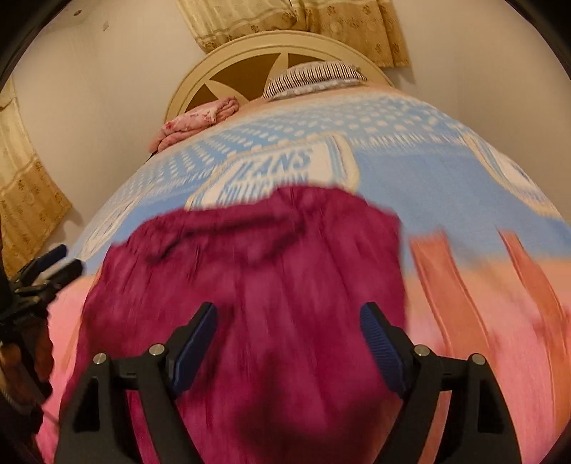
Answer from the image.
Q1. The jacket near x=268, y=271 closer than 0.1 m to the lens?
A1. no

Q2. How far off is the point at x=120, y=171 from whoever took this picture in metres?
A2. 1.683

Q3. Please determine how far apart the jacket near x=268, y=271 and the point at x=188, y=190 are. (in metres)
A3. 0.376

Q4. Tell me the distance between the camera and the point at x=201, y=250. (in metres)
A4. 0.270

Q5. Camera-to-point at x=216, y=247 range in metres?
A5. 0.261

